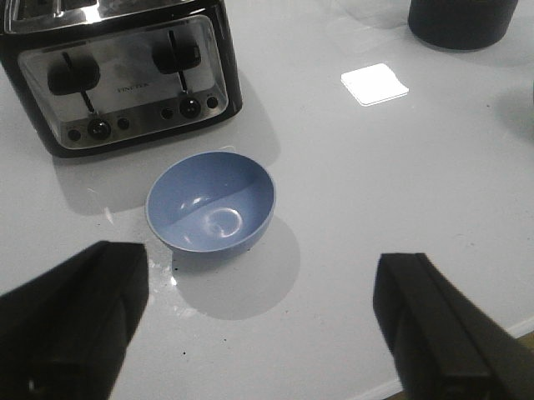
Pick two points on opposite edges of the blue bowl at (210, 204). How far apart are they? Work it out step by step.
Real size ~ 13.2 cm
Edges: (147, 197), (273, 209)
Size in pixels = sqrt((273 - 147)**2 + (209 - 197)**2) = 127 px
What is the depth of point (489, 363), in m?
0.072
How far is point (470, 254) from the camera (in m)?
0.423
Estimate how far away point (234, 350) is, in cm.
37.3
